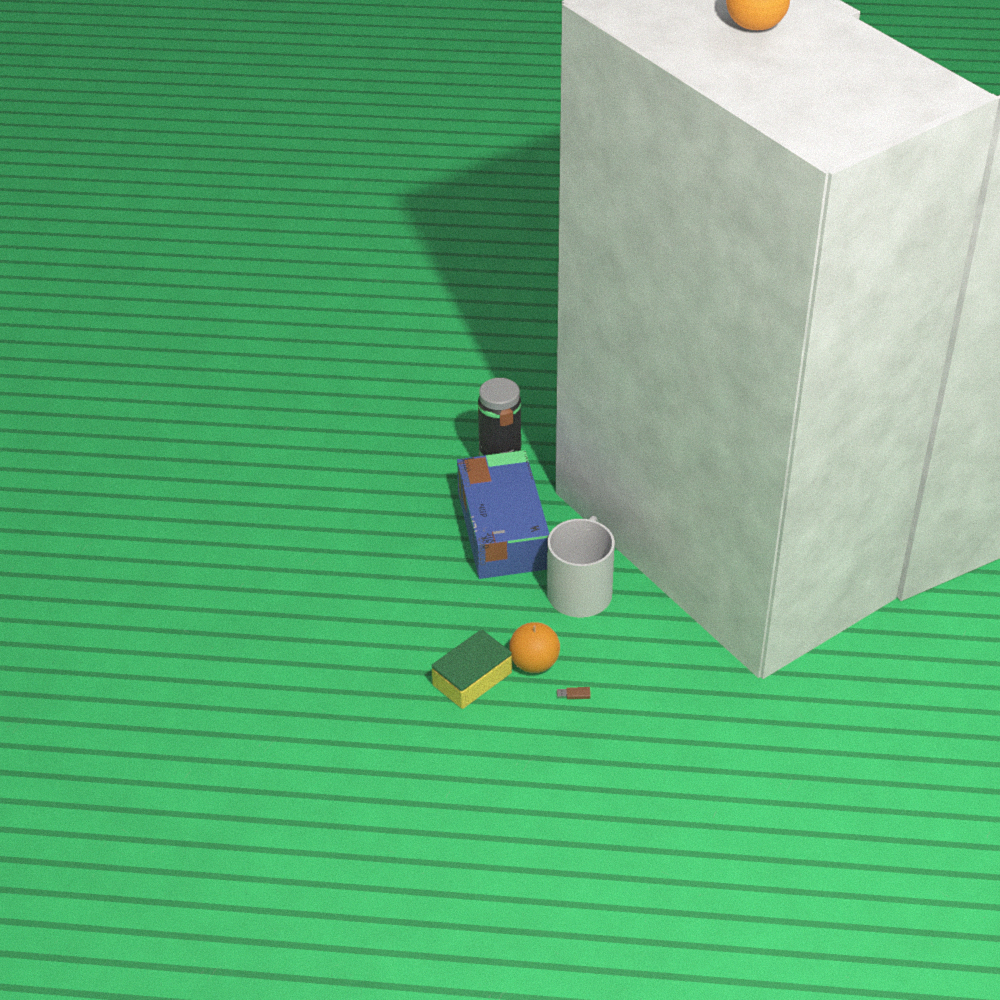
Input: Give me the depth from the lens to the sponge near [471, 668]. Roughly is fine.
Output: 2.2m
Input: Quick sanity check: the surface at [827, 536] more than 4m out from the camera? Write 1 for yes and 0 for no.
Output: 0
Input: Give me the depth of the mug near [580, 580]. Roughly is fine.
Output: 2.3m
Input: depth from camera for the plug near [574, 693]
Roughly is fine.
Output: 2.3m
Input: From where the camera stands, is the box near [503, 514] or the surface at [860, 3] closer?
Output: the box near [503, 514]
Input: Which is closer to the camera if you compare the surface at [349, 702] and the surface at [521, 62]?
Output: the surface at [349, 702]
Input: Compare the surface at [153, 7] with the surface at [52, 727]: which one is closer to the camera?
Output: the surface at [52, 727]
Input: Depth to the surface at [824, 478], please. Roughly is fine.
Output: 2.1m
